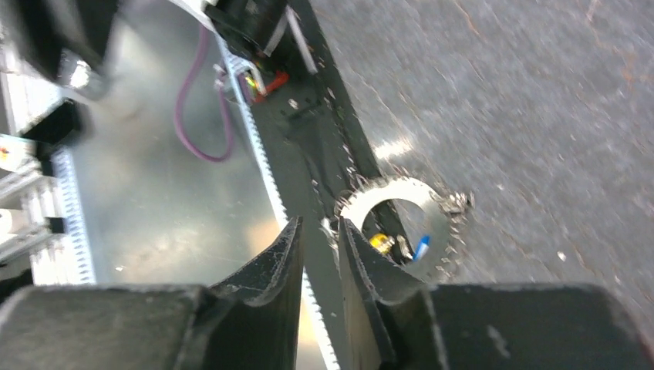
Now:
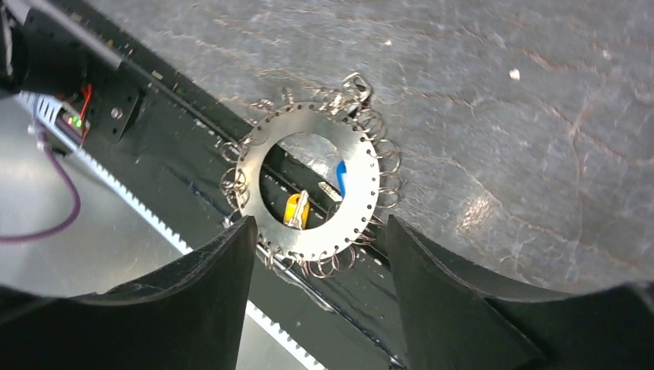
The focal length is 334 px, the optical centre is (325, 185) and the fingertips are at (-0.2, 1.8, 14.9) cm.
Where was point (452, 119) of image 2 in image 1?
[509, 255]
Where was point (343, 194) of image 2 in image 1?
[415, 256]
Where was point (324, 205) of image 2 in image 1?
[393, 252]
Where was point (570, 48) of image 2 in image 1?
[599, 262]
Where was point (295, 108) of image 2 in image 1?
[418, 185]
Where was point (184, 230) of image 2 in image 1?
[290, 207]
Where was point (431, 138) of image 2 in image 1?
[490, 258]
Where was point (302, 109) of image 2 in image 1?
[423, 188]
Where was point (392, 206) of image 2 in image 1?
[442, 281]
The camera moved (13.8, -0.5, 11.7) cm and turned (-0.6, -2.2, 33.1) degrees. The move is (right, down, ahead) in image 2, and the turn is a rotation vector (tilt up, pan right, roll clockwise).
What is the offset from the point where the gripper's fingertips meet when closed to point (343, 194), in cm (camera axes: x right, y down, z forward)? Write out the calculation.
Same point in image 1: (415, 256)
Lens distortion: small
Without the rotation = (415, 256) rotated by (0.6, 2.2, -33.1) degrees = (452, 188)
Disparity in x = 452 - 343 = 109 px
Pixels from centre = 452 - 325 = 127 px
Depth = (focal length * move right - pixels from centre * move ahead) / disparity = (334 * 13.8 - 127 * 11.7) / 109 = (4609.2 - 1485.9) / 109 = 3123.3 / 109 = 28.7 cm
Right of the camera = (x - centre x) * depth / focal length = (343 - 325) * 28.7 / 334 = 1.5 cm
Down from the camera = (y - centre y) * depth / focal length = (194 - 185) * 28.7 / 334 = 0.8 cm
Offset = (right, down, depth) - fingertips = (1.5, 0.8, 28.7) - (-0.2, 1.8, 14.9) = (1.7, -1.0, 13.8) cm
Between the fingers? no
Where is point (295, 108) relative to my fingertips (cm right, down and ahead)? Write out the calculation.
Same point in image 1: (418, 185)
Lens distortion: small
Without the rotation = (418, 185) rotated by (0.6, 2.2, -33.1) degrees = (415, 127)
Disparity in x = 415 - 295 = 120 px
Pixels from centre = 415 - 325 = 90 px
Depth = (focal length * move right - pixels from centre * move ahead) / disparity = (334 * 13.8 - 90 * 11.7) / 120 = (4609.2 - 1053) / 120 = 3556.2 / 120 = 29.6 cm
Right of the camera = (x - centre x) * depth / focal length = (295 - 325) * 29.6 / 334 = -2.7 cm
Down from the camera = (y - centre y) * depth / focal length = (108 - 185) * 29.6 / 334 = -6.8 cm
Offset = (right, down, depth) - fingertips = (-2.7, -6.8, 29.6) - (-0.2, 1.8, 14.9) = (-2.5, -8.6, 14.7) cm
Between the fingers? no
